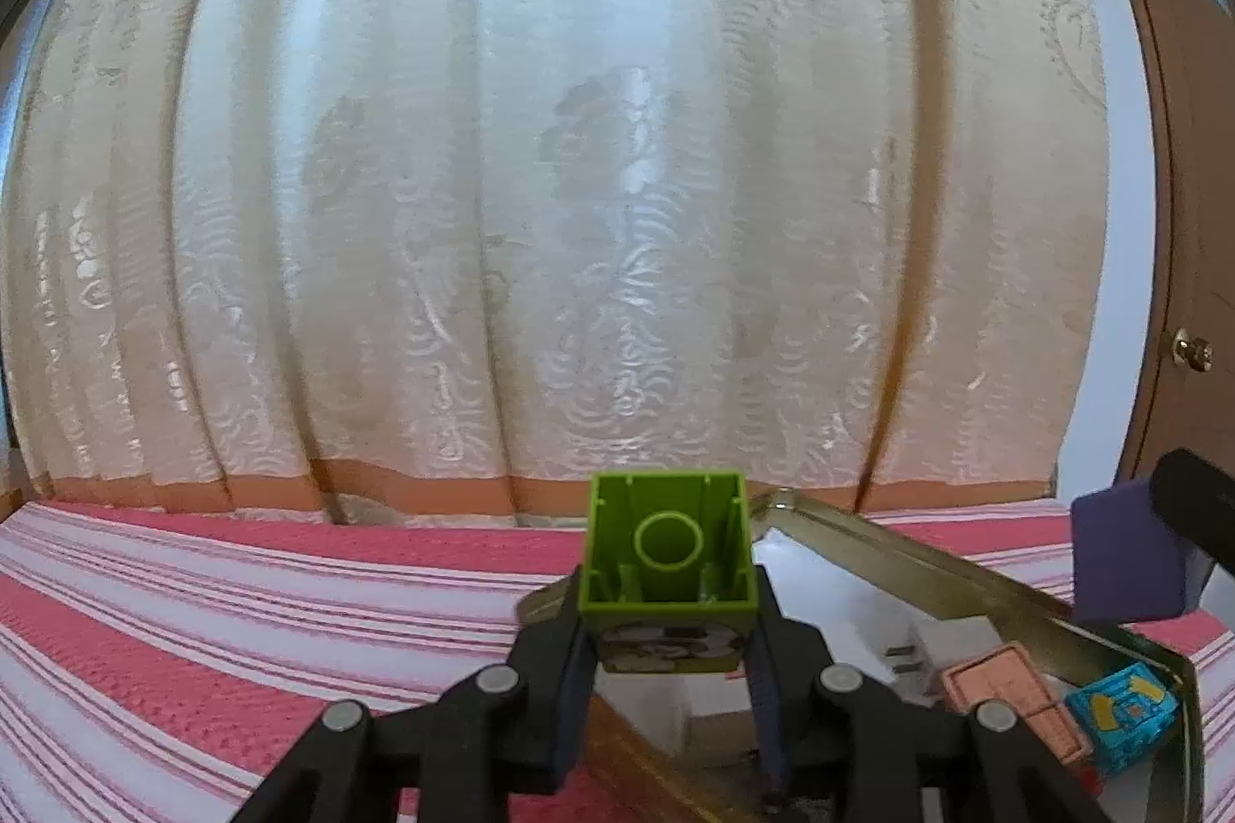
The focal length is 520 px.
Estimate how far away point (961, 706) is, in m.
0.172
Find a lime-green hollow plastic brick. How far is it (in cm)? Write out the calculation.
Location: (667, 583)
Edges: (582, 571), (754, 571)
Size in the image = 754 - 582 = 172 px
True size ≈ 3.1 cm
Distance = focal length * true size / size in the image = 520 * 3.1 / 172 = 9.4 cm
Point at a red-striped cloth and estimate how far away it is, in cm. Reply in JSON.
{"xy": [287, 606], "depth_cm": 24.2}
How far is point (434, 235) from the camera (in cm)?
26.6
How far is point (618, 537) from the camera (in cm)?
10.3
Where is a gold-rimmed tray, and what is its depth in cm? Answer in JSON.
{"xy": [705, 814], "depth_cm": 12.7}
